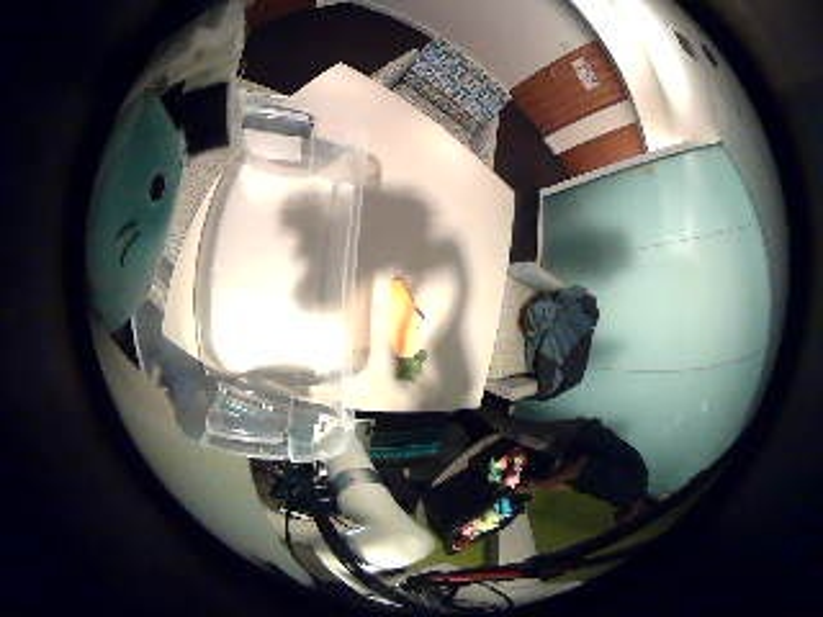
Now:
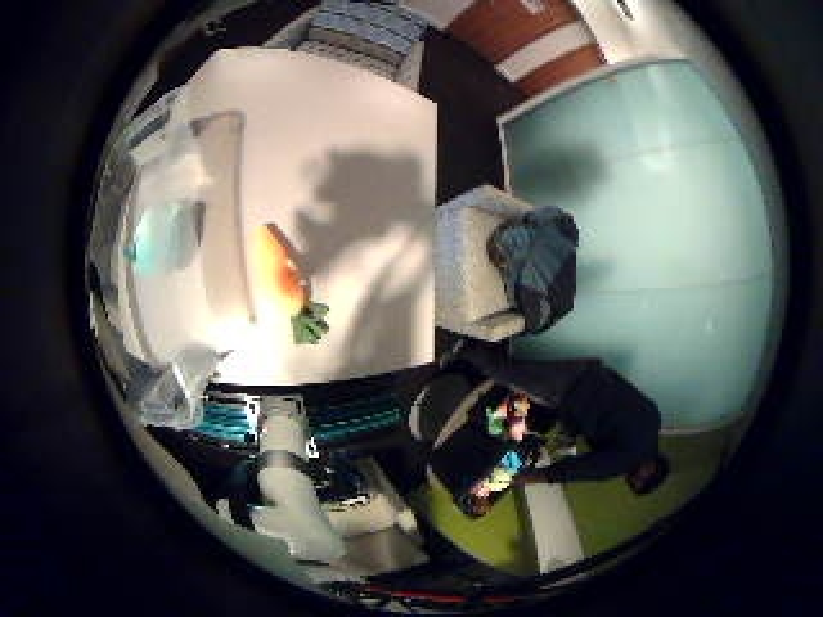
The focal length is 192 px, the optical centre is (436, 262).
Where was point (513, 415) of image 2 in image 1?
[511, 467]
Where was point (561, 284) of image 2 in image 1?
[576, 357]
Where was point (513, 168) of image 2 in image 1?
[548, 243]
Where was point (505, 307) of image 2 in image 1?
[524, 370]
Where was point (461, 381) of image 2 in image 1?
[463, 433]
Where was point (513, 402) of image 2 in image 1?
[512, 457]
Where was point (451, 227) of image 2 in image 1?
hidden
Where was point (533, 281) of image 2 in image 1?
[552, 351]
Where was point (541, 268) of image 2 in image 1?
[561, 341]
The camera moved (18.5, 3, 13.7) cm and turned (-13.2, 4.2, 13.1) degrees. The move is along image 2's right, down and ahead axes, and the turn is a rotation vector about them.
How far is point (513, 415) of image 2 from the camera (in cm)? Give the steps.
Same point in image 1: (511, 467)
Lens distortion: too large to triangulate
Depth by eye ~ 81.9 cm
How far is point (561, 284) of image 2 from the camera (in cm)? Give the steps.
Same point in image 1: (576, 357)
Lens distortion: too large to triangulate
Depth by eye ~ 111.9 cm
